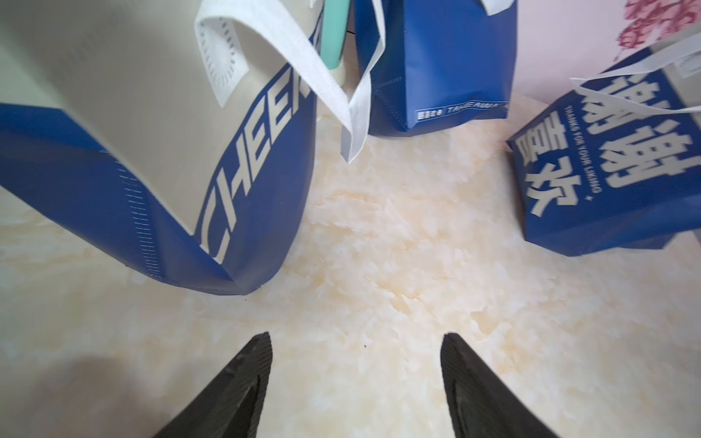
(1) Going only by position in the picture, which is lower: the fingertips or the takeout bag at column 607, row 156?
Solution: The fingertips
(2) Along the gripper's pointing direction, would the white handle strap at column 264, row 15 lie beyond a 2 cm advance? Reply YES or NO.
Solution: YES
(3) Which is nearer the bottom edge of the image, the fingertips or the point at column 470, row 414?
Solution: The point at column 470, row 414
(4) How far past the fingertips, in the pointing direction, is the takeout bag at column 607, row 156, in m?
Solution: 0.232 m
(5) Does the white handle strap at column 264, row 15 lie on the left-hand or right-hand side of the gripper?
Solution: Left
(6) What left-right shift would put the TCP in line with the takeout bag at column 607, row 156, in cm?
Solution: 31.1 cm right
